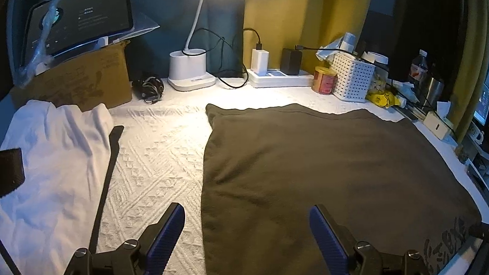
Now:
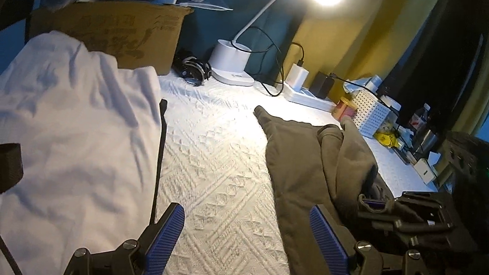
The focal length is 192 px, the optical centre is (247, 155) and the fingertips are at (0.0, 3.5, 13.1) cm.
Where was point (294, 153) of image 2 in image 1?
[237, 142]
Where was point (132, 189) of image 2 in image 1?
[84, 202]
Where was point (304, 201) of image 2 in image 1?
[239, 190]
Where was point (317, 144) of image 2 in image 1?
[273, 126]
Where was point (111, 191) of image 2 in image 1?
[71, 205]
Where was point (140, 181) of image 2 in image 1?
[89, 195]
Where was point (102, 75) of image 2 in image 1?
[68, 123]
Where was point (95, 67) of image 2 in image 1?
[62, 118]
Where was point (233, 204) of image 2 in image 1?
[160, 203]
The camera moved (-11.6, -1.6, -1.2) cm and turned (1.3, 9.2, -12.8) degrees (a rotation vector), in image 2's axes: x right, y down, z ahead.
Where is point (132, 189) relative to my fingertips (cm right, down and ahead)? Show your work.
Match in image 1: (84, 202)
Lens distortion: too large to triangulate
Depth ≈ 12.6 cm
Right of the camera ≈ -8.8 cm
Down from the camera ≈ 2.6 cm
Offset = (right, down, depth) - fingertips = (-8.8, 2.6, 12.6) - (0.0, 3.5, 13.1) = (-8.8, -0.9, -0.5) cm
Between the fingers? no
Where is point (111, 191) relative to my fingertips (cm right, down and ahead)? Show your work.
Match in image 1: (71, 205)
Lens distortion: too large to triangulate
Depth ≈ 11.3 cm
Right of the camera ≈ -10.0 cm
Down from the camera ≈ 2.6 cm
Offset = (right, down, depth) - fingertips = (-10.0, 2.6, 11.3) - (0.0, 3.5, 13.1) = (-10.0, -0.9, -1.8) cm
Between the fingers? no
